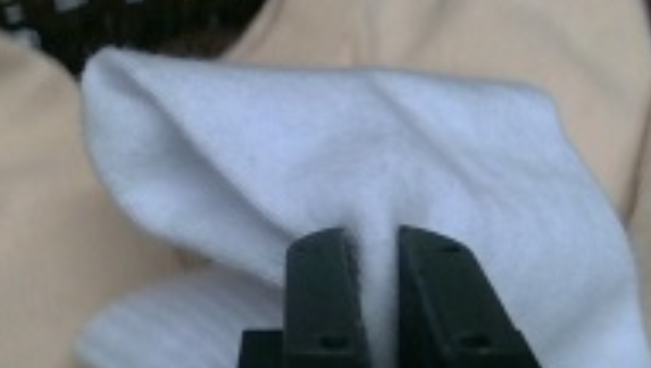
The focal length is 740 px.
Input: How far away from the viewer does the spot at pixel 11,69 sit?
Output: I'd say 15 cm.
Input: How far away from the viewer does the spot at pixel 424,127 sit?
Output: I'd say 14 cm.
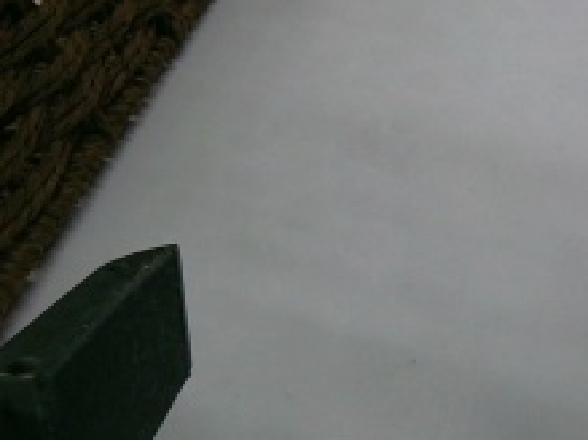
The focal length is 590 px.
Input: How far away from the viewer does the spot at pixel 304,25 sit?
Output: I'd say 19 cm.
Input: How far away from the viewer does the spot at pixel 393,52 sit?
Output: I'd say 18 cm.
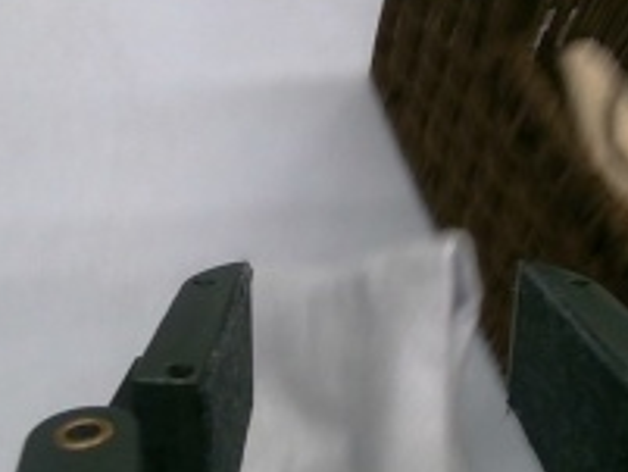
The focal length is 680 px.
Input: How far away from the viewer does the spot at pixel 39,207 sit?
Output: I'd say 23 cm.
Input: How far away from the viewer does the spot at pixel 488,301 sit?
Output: I'd say 21 cm.
